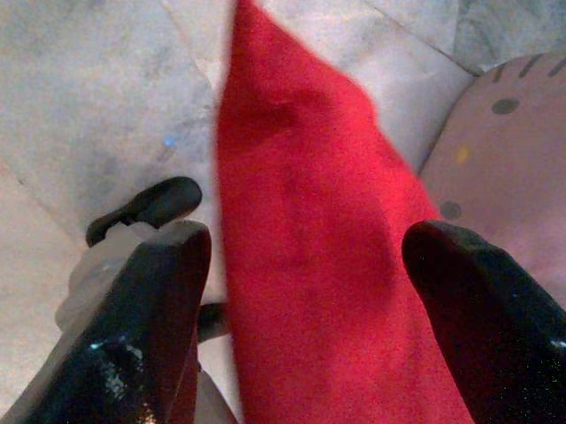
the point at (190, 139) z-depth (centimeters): 56.9
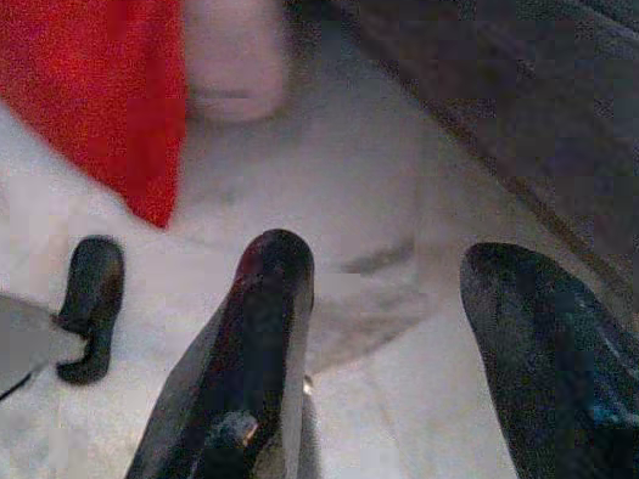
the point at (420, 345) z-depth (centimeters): 65.4
